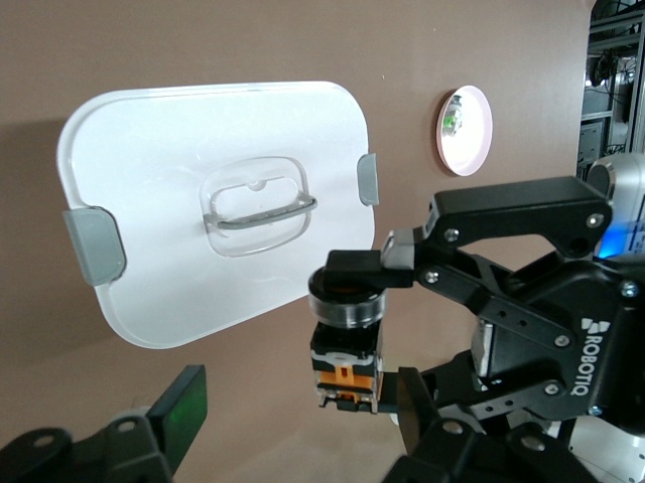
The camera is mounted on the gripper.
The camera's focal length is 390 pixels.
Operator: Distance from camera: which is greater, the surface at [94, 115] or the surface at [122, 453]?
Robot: The surface at [94, 115]
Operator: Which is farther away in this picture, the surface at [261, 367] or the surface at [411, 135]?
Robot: The surface at [411, 135]
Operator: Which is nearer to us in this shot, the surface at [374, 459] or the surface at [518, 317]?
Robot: The surface at [518, 317]
